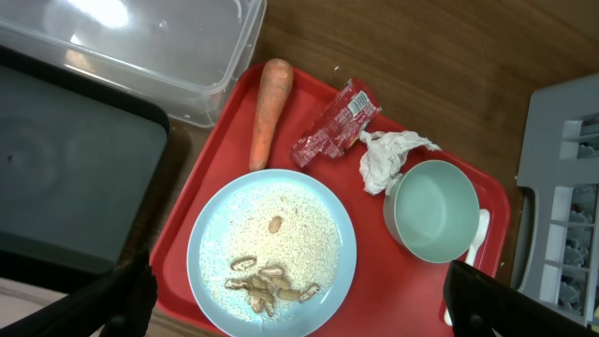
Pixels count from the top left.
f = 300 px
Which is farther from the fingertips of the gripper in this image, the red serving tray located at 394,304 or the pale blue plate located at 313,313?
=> the red serving tray
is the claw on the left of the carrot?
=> no
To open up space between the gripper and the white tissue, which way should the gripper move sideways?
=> left
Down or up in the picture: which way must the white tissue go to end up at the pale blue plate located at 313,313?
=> down
